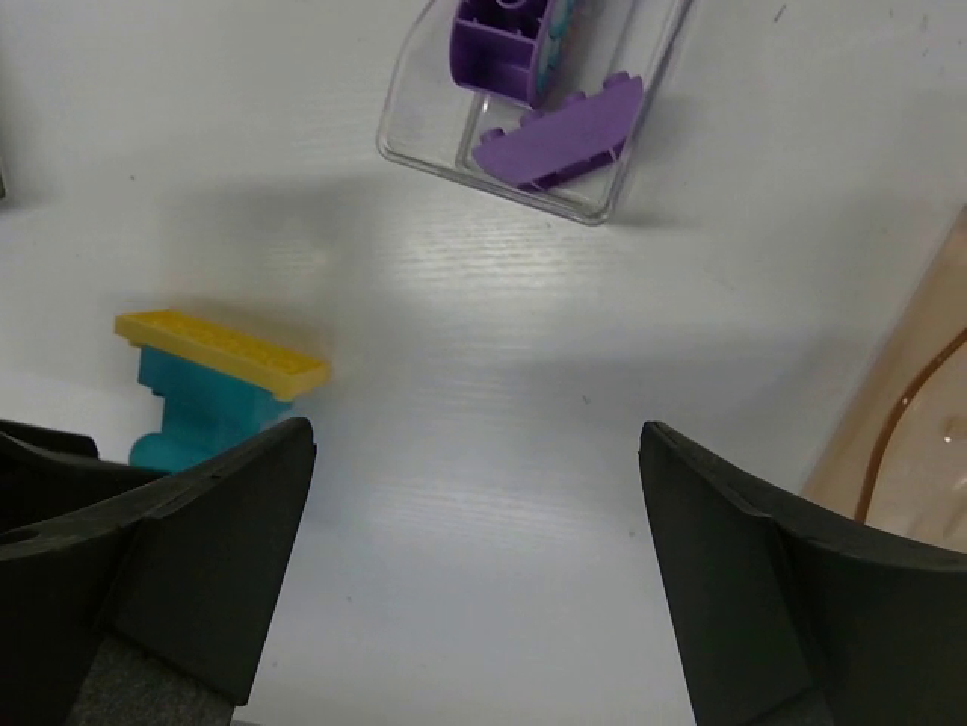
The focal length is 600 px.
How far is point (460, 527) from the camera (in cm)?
27.7
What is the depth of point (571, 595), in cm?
26.8
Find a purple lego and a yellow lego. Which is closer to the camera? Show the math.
Purple lego: at (562, 144), depth ≈ 20.7 cm
Yellow lego: at (269, 366), depth ≈ 25.9 cm
Comparison: 20.7 < 25.9
Closer: purple lego
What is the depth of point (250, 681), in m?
0.114
